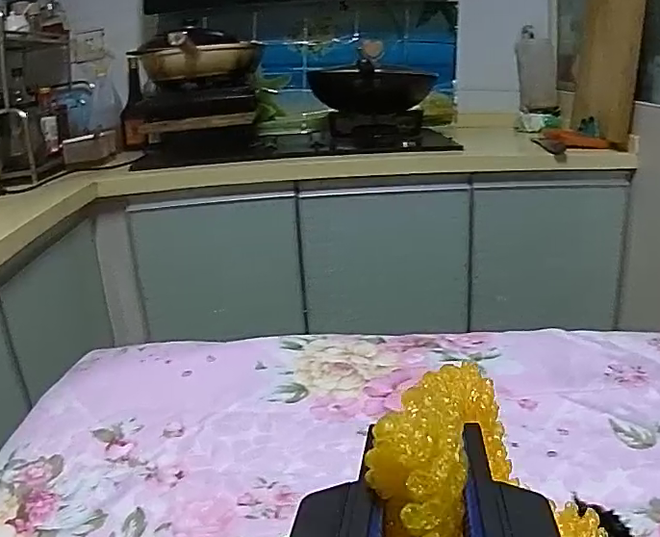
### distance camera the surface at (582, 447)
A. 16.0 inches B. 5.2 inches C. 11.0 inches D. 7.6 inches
A

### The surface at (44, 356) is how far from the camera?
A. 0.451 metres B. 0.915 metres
B

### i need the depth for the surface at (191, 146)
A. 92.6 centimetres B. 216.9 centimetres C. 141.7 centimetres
C

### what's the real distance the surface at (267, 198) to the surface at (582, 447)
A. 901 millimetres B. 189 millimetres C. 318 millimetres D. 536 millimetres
A

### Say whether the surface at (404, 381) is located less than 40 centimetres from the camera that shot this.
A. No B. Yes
A

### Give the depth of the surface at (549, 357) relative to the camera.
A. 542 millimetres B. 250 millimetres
A

